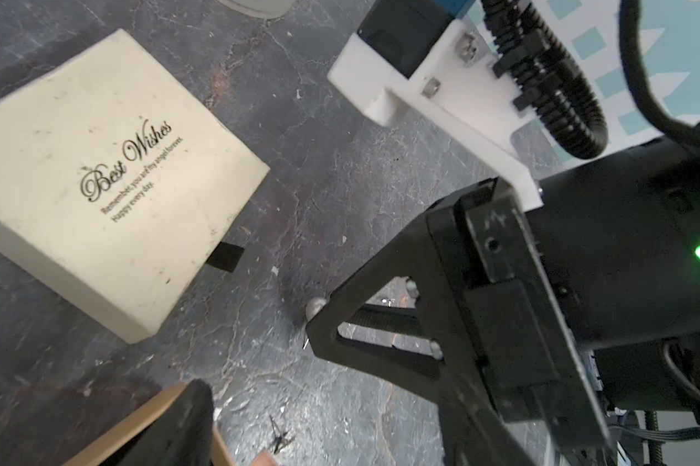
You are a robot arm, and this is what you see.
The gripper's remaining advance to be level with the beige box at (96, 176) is 4.9 cm.
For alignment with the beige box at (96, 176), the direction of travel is left.
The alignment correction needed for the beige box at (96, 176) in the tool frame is 7.5 cm to the left and 3.7 cm up.
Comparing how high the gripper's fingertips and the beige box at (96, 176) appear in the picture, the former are lower.
